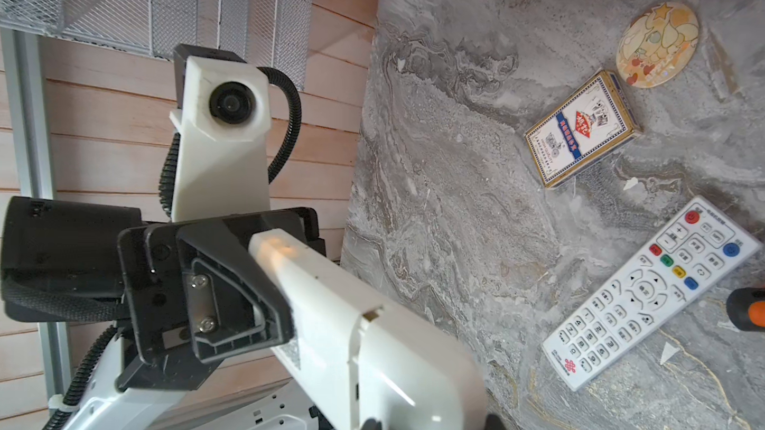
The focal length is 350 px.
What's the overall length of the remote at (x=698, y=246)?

approx. 7.0 in

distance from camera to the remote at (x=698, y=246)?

approx. 9.9 in

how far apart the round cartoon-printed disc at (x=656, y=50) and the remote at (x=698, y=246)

approx. 5.8 in

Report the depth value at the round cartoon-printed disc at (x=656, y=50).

approx. 11.0 in

